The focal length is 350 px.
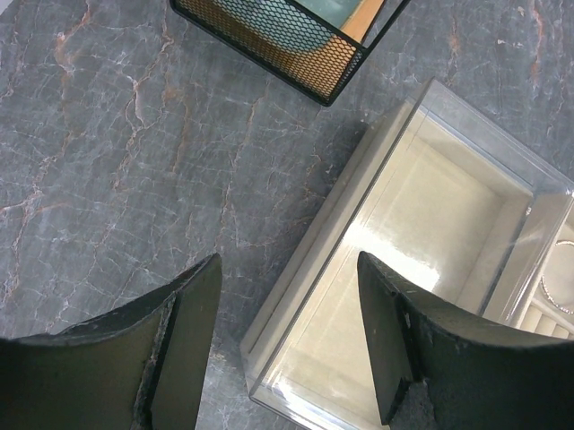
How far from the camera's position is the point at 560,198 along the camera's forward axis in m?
0.261

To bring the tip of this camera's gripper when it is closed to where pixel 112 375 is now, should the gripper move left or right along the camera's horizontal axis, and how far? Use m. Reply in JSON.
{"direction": "left", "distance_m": 0.030}

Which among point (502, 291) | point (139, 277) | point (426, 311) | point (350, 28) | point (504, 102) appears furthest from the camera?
point (504, 102)

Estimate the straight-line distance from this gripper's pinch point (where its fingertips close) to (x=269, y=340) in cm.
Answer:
9.7

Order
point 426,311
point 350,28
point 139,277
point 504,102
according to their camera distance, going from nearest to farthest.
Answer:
point 426,311
point 139,277
point 350,28
point 504,102

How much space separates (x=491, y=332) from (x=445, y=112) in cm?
21.8

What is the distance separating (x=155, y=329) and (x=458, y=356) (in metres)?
0.063

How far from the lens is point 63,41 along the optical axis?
0.280 m

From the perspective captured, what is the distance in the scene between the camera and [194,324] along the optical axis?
0.109 m

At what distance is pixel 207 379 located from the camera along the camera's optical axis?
0.289 meters

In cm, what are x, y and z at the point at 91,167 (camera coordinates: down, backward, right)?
(-3.9, -27.9, -16.0)

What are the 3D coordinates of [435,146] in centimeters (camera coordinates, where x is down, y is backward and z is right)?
(-5.8, -29.0, 11.9)

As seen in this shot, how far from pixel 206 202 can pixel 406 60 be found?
0.783 ft

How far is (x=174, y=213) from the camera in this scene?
0.954ft

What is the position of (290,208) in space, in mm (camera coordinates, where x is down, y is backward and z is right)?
(-7, -312, -2)

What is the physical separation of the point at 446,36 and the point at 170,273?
0.352 meters

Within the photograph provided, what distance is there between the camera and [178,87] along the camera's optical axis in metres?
0.297

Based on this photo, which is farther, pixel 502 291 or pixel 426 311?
pixel 502 291

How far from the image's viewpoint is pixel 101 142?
28.2 centimetres

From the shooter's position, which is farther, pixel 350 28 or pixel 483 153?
pixel 350 28

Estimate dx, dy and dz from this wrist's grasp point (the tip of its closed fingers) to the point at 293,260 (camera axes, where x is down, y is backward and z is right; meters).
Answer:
(0.018, -0.147, 0.003)

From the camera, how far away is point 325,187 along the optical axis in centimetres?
32.0

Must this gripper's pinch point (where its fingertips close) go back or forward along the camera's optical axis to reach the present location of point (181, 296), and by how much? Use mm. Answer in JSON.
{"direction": "back", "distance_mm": 51}

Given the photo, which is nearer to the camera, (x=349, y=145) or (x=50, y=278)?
(x=50, y=278)

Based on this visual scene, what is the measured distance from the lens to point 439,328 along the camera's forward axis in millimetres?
72

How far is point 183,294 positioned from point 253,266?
20.3 centimetres

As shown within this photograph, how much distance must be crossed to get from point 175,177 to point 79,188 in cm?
7.4
